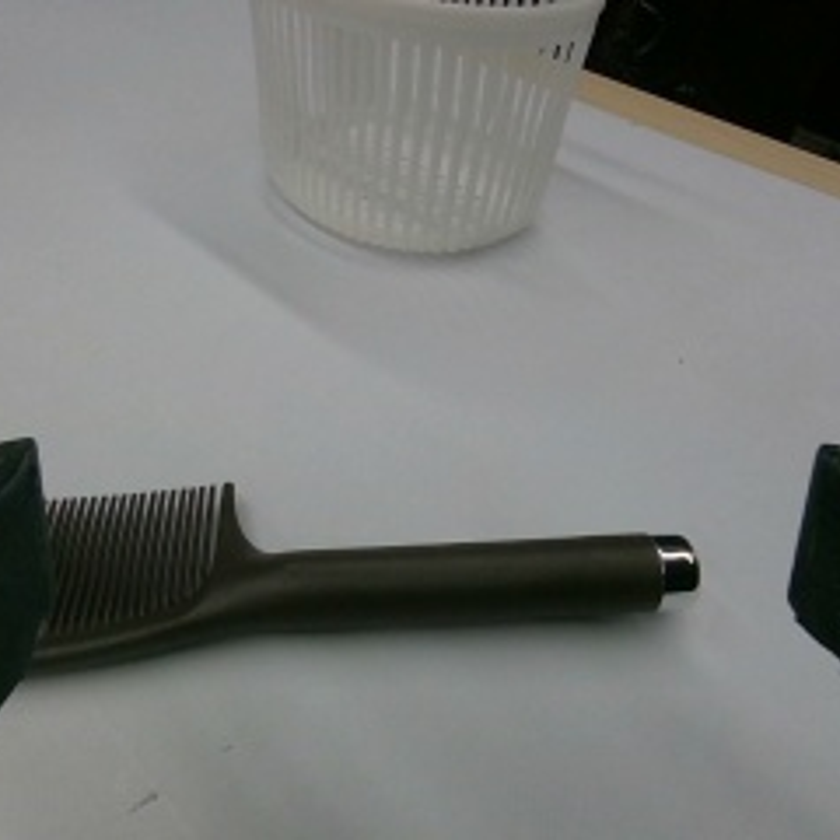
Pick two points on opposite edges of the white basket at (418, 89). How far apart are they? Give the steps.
True size ≈ 11.4 cm
Edges: (264, 126), (561, 126)
Apparent size = 561 − 264 = 297 px
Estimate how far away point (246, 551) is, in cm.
18.7
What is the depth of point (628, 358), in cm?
26.4
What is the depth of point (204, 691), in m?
0.172
